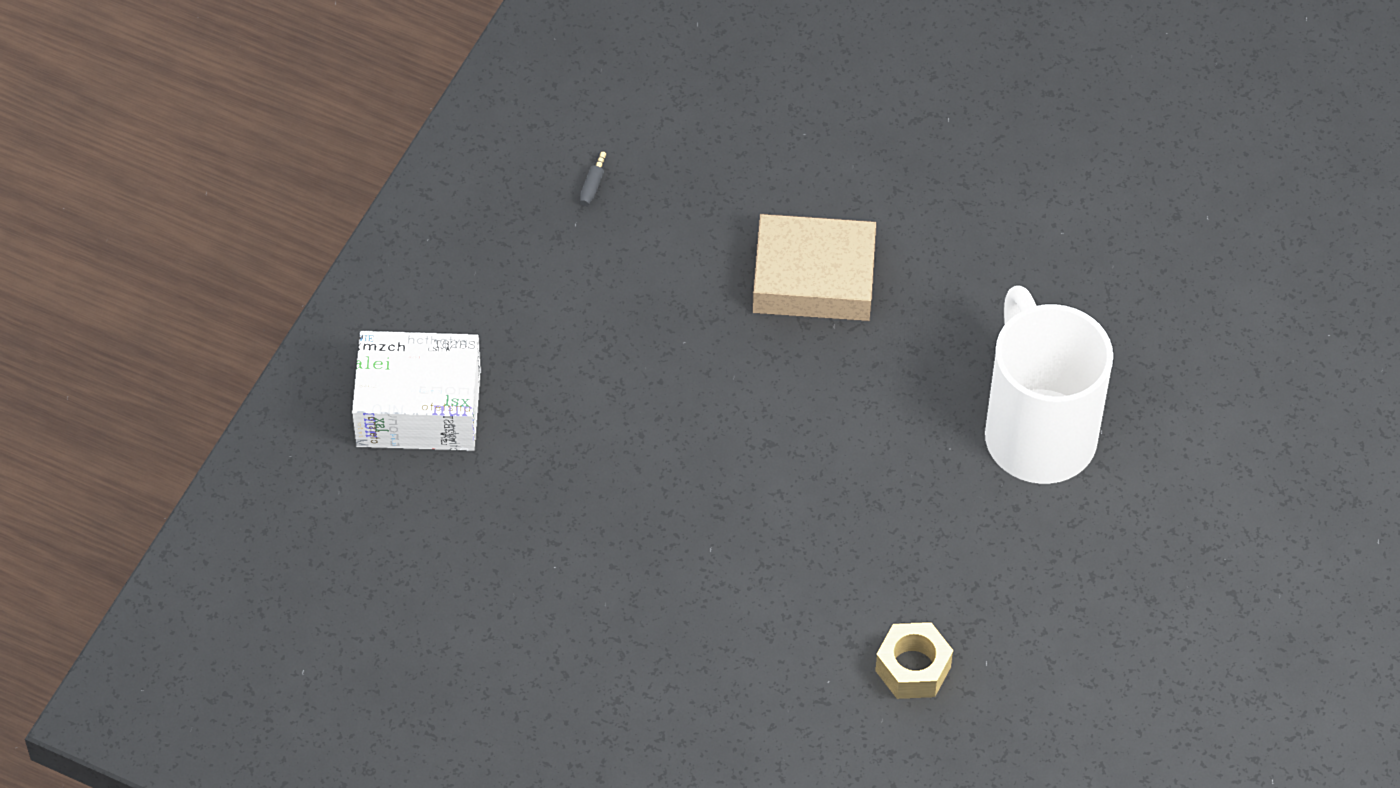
> How far off is the mug at [1046, 390] from whoever took this picture, in meters? Format: JSON
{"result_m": 2.33}
> How far is it from the plug at [592, 181] over to the mug at [1046, 390], in meters? Format: JSON
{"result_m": 0.32}
> does the plug at [592, 181] exceed 2 meters in distance from the camera
Format: JSON
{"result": true}
